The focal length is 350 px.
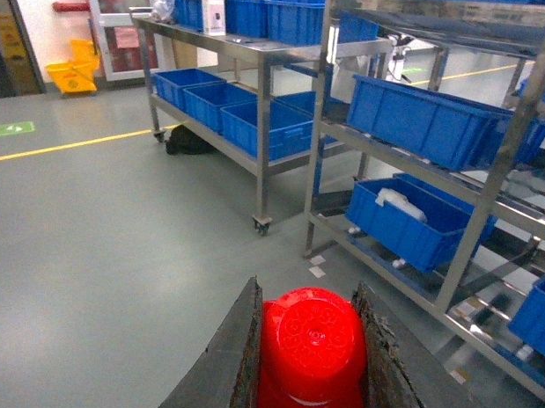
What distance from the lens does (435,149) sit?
102.8 centimetres

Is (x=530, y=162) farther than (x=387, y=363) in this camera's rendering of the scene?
Yes

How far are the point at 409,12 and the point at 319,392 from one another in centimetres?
105.5

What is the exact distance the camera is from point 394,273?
1.238m

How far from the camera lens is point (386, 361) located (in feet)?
0.233

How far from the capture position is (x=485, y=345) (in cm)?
100.9

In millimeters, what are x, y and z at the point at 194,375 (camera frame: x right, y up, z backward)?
(-15, -32, -66)

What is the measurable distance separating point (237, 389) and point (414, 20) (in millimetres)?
1218

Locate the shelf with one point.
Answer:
[277,52]

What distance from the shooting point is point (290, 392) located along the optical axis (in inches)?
3.09

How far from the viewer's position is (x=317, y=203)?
156.5 cm

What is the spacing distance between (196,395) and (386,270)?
1.277 meters

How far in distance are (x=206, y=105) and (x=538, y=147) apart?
155.6cm

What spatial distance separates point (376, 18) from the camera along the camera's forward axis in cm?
121.3

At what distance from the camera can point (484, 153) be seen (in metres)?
1.018

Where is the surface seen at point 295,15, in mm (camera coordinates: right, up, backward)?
(99, 833, -1567)

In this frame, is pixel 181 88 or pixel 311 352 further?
pixel 181 88

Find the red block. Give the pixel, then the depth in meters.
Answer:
(312, 348), 0.079 meters

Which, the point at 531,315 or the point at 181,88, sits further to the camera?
the point at 181,88
